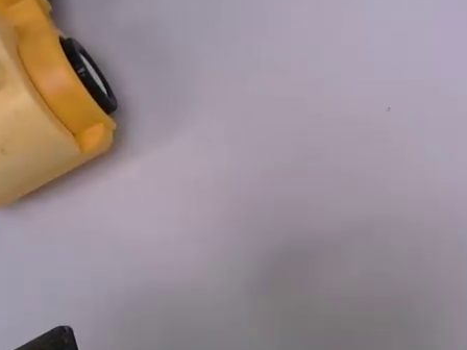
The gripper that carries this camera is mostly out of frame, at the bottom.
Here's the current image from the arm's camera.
What two moves in the plane perpendicular to the gripper's axis would put the TCP in line with the yellow vehicle at column 27, row 100? Answer: Left: 2.7 inches and up: 1.9 inches.
How much more forward travel do the fingers need to be level with the yellow vehicle at column 27, row 100? Answer: 1.6 inches.
